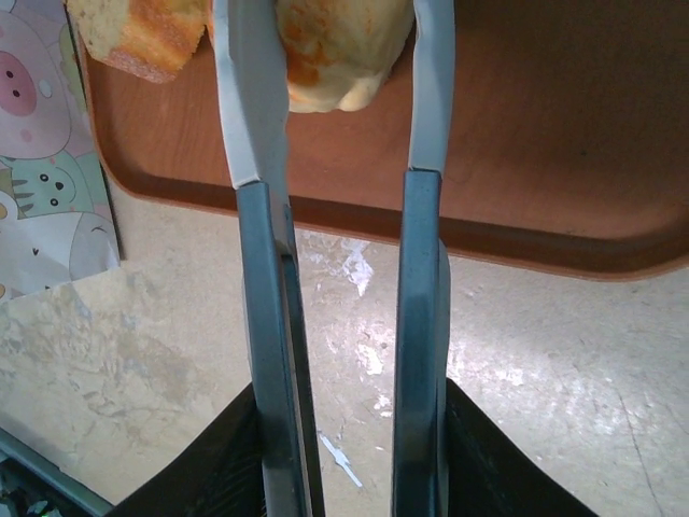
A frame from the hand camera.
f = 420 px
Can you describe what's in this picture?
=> A gripper with two long grey-blue fingers reaches over a brown tray holding bread-like pieces, with a cartoon animal print to the left and a scuffed pale surface below.
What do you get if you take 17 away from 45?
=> Taking 17 away from 45 leaves 28.
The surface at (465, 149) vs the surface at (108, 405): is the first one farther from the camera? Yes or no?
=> no
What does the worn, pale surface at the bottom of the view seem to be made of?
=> It looks like concrete or a similar hard, stone-like material.
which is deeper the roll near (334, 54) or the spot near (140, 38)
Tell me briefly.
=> I think the spot near (140, 38).
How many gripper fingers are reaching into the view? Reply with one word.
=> Two
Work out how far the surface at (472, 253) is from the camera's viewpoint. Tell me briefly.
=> Roughly 14.1 centimeters from the viewpoint.
